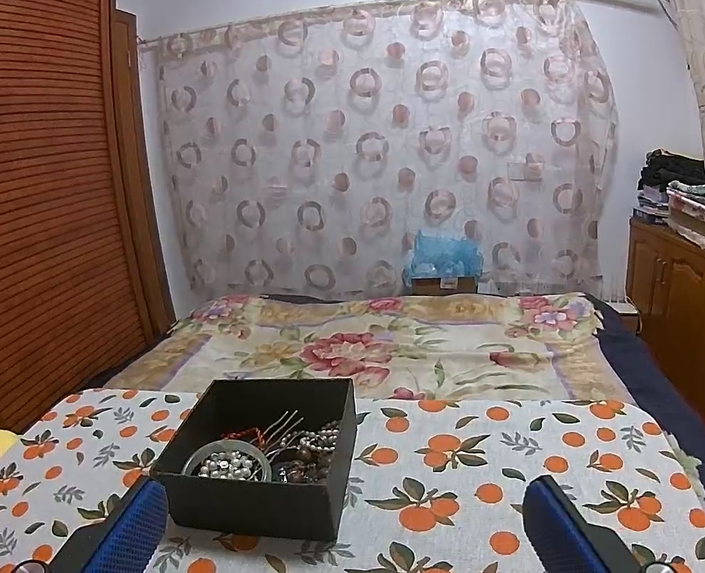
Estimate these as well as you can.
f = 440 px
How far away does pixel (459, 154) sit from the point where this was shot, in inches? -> about 79.6 inches
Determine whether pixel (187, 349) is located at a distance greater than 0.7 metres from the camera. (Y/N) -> Y
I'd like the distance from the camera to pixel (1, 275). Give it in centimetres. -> about 79.7 centimetres
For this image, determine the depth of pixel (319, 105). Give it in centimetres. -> about 204.5 centimetres
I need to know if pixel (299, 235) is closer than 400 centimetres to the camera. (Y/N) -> Y
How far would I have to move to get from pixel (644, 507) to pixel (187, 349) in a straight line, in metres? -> about 1.198 metres
